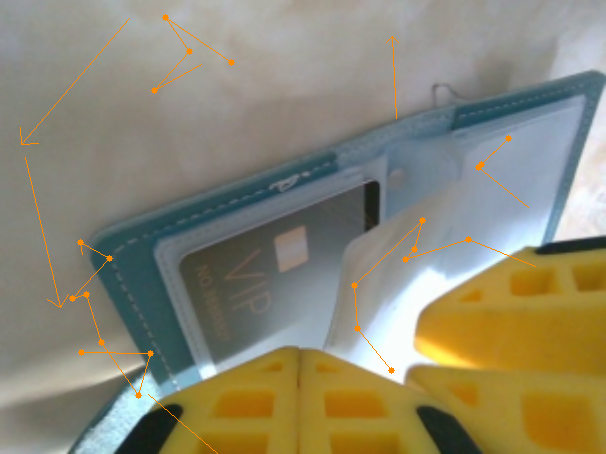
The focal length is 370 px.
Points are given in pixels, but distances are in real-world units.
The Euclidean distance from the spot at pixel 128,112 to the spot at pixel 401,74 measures three inches.
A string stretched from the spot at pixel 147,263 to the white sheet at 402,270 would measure three inches.
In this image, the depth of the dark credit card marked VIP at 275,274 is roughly four inches.
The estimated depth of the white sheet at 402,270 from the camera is four inches.
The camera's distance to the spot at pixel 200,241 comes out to three inches.
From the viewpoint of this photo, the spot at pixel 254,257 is three inches away.
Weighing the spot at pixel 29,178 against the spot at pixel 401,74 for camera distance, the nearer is the spot at pixel 29,178.
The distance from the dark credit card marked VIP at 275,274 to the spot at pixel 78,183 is two inches.
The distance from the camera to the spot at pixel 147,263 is three inches.
